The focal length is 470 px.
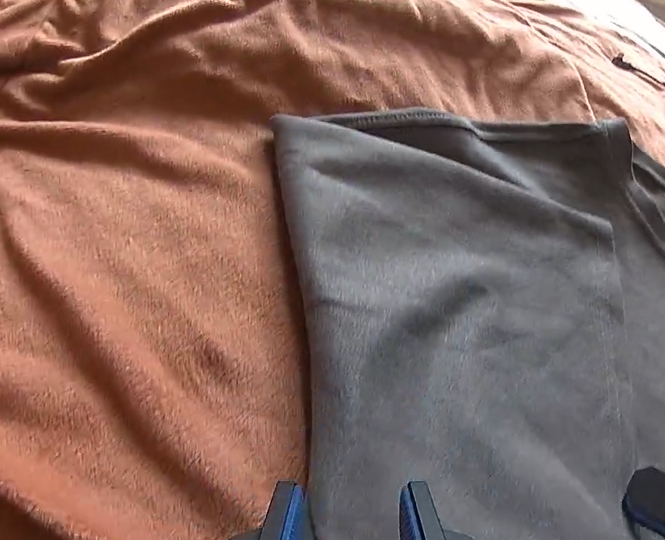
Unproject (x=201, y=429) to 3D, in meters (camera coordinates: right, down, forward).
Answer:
(-0.041, 0.047, 0.132)

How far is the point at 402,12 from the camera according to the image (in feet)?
0.933

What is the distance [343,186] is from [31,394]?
0.148 metres

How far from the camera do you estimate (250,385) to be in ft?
0.480

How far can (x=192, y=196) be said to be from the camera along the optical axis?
0.632ft

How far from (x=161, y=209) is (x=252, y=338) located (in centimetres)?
7.2

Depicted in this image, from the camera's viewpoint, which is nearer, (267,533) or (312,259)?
(267,533)

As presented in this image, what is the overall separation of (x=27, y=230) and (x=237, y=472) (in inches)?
5.19

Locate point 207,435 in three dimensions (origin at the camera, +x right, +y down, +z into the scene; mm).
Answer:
(-39, 49, 131)

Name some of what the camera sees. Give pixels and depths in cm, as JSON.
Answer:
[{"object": "orange-brown blanket", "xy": [40, 227], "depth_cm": 16.7}, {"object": "grey T-shirt", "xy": [458, 302], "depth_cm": 18.1}]

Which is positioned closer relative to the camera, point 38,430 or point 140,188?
point 38,430

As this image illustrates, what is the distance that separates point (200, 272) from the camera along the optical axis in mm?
170

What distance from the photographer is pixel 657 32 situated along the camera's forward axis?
0.756 meters

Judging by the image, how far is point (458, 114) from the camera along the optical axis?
0.263 metres

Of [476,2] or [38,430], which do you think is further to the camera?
[476,2]

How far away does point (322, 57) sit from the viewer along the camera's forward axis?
0.817ft

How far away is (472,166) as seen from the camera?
0.236m

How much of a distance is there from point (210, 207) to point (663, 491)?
0.213m
